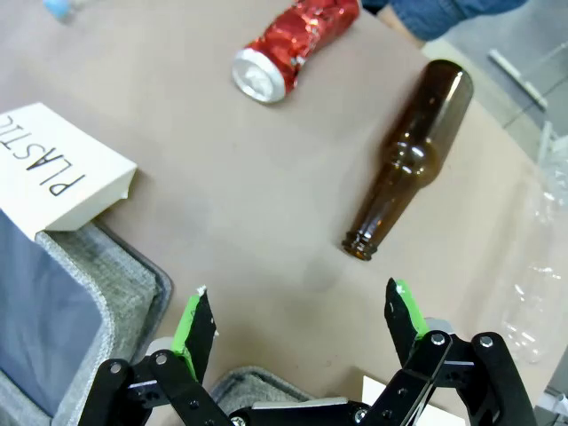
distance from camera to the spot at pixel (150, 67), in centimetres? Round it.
The camera is 21 centimetres from the spot at pixel (150, 67).
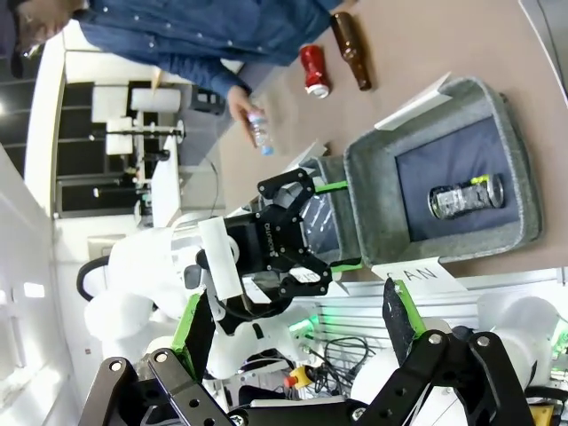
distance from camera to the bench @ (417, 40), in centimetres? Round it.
The camera is 44 centimetres from the bench @ (417, 40).
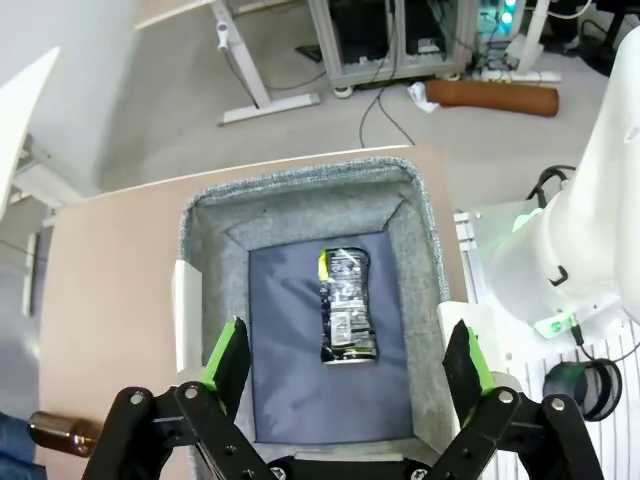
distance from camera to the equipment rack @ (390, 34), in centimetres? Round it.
The camera is 123 centimetres from the equipment rack @ (390, 34).
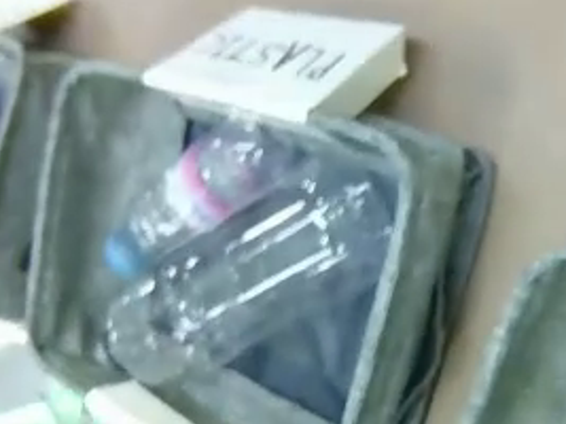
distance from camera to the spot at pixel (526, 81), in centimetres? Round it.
The camera is 37 centimetres from the spot at pixel (526, 81).
